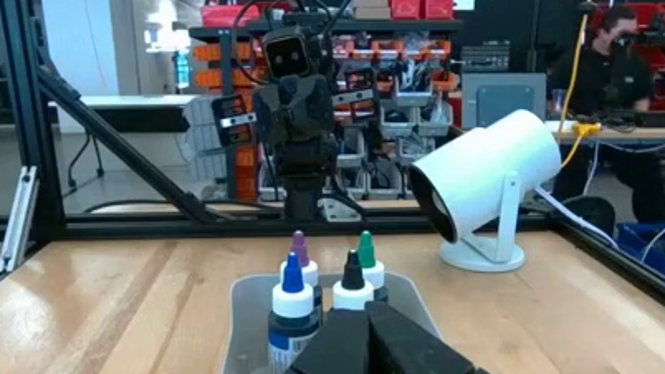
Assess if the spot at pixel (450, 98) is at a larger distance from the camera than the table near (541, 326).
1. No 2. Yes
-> 2
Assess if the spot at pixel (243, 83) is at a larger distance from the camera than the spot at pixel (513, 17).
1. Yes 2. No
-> 2
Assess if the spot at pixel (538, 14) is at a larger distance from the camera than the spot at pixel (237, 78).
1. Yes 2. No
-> 1
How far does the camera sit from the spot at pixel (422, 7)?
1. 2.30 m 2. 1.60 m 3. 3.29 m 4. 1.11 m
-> 1
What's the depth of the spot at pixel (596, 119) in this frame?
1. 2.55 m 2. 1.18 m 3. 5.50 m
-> 1
